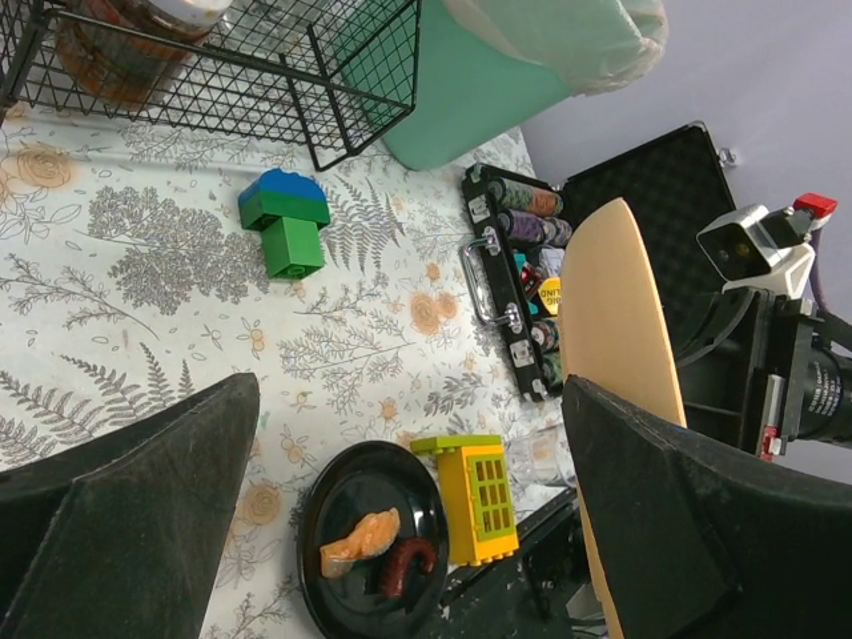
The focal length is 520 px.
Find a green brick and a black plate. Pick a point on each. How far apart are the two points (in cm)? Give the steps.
Green brick: pixel (290, 240), depth ~ 39.1 cm
Black plate: pixel (374, 478), depth ~ 41.8 cm
Difference across the image ~ 19.6 cm
Depth difference = 41.8 - 39.1 = 2.7 cm
Total distance = sqrt(difference across the image**2 + depth difference**2) = sqrt(19.6**2 + 2.7**2) = 19.8 cm
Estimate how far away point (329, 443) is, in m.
0.402
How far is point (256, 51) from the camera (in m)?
0.449
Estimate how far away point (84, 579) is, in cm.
7.2
